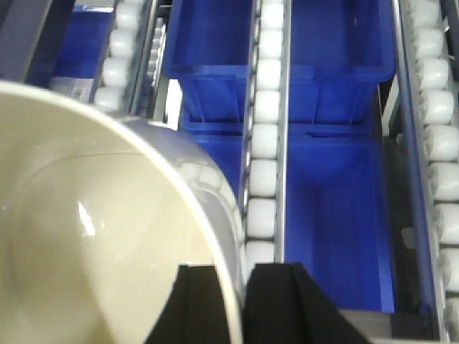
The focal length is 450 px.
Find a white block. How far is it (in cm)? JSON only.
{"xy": [454, 218], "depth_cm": 34.7}
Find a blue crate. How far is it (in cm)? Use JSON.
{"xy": [343, 30], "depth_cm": 87.7}
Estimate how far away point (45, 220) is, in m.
0.174
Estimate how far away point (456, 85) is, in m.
0.461
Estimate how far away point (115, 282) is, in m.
0.180
